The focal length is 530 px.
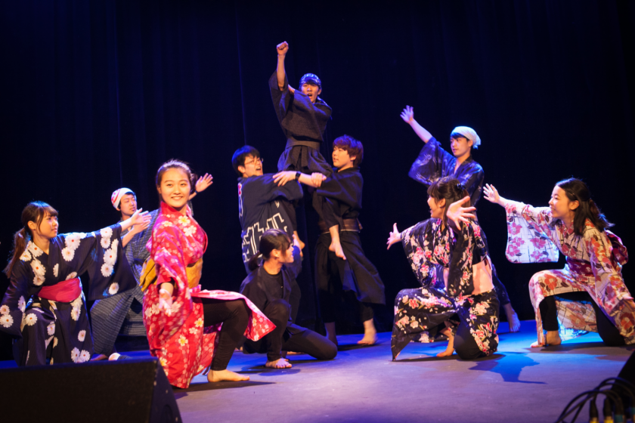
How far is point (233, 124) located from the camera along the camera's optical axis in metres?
4.59

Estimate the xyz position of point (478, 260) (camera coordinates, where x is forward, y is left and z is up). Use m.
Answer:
(2.96, -0.91, -0.27)

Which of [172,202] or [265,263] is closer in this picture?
[172,202]

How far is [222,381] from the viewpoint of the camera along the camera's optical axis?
8.41 ft

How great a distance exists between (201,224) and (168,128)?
0.88 m

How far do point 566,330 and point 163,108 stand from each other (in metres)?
3.55

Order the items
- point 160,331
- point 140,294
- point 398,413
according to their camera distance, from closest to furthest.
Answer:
point 398,413 → point 160,331 → point 140,294

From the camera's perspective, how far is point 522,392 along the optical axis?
195 centimetres

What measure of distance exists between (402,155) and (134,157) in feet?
7.64

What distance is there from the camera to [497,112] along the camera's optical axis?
15.3 feet

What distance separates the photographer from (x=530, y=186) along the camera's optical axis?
4.57 m

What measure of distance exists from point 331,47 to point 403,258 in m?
2.00

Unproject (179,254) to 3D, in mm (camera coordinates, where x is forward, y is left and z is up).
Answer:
(2383, 625, -194)

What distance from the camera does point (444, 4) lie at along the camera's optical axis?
15.5ft

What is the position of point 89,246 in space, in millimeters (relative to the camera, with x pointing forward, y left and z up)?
(3363, 1458, -225)

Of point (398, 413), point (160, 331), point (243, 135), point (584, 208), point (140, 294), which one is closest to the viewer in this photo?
point (398, 413)

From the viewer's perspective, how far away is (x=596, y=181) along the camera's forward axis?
4512mm

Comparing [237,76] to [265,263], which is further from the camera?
[237,76]

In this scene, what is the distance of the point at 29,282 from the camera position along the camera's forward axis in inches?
122

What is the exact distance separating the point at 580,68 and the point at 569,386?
3.51 m

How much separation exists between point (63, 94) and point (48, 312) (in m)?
2.20

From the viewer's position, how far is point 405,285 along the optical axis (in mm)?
4594

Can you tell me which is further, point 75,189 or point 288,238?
point 75,189
